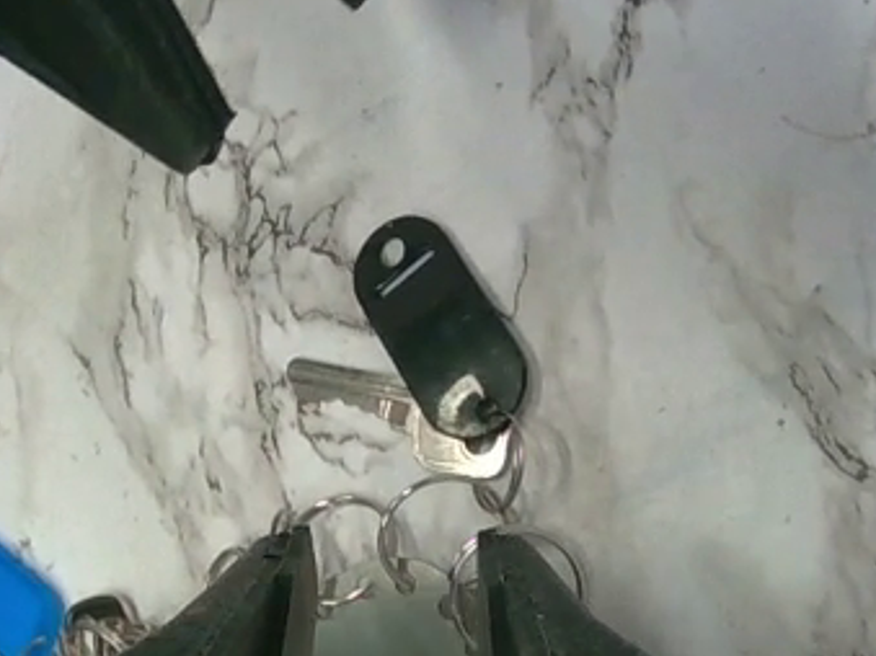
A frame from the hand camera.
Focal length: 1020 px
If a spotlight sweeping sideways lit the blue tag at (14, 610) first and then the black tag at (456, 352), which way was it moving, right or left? Right.
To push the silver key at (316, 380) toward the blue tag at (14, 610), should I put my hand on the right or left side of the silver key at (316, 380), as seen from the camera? Right.
